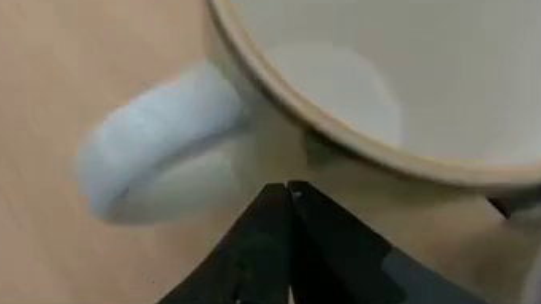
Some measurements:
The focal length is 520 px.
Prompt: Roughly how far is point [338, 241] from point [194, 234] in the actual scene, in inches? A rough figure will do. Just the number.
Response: 5

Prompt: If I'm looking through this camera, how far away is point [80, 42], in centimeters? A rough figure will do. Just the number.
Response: 20

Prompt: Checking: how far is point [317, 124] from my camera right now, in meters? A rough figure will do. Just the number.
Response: 0.09

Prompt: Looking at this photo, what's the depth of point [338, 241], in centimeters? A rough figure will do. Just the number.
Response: 8

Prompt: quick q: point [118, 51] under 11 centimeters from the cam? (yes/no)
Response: no

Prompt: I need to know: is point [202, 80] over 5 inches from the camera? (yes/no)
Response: no

